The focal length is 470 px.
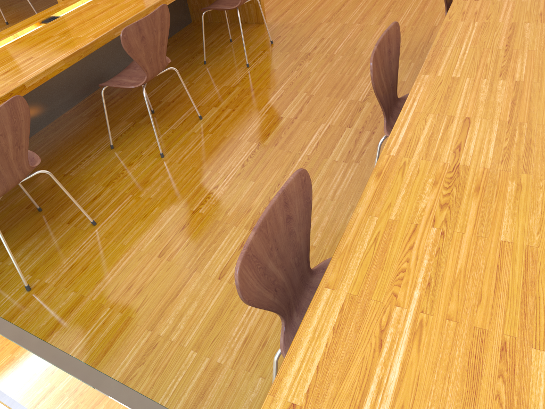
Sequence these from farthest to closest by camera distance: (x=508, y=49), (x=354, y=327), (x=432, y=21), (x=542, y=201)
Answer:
(x=432, y=21), (x=508, y=49), (x=542, y=201), (x=354, y=327)

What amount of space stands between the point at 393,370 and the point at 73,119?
2850 mm

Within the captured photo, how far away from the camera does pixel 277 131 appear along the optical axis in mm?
2632

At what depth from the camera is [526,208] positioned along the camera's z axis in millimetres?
1080

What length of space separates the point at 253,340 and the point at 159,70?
1.55 meters

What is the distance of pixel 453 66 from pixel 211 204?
3.89ft

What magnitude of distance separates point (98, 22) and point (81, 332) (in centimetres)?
173

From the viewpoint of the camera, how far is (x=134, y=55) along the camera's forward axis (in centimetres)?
228

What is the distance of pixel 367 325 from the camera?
35.5 inches

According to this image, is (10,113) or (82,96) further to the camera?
(82,96)

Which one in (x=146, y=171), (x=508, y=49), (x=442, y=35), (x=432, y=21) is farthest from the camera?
(x=432, y=21)

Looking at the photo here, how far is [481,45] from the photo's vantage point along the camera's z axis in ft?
5.72

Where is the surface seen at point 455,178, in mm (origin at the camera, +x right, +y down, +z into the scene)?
(463, -65, 1193)

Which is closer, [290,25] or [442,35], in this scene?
[442,35]

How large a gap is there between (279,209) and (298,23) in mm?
3134

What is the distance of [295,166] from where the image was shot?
2.35 meters

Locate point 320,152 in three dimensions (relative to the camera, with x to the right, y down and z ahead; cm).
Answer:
(24, -27, 242)

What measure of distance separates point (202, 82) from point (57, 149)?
1.05 meters

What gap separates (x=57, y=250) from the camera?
6.94ft

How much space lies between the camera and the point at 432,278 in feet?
3.17

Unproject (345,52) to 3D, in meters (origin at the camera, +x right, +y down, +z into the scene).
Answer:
(0.51, -1.06, 3.30)

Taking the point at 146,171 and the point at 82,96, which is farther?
the point at 82,96

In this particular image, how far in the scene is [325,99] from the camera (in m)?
2.83
